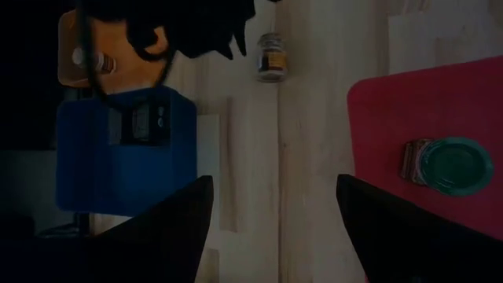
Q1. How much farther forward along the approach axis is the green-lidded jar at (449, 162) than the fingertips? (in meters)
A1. 0.082 m

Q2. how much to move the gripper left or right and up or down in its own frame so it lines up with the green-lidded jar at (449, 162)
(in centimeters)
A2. Right: 14.2 cm; down: 2.5 cm

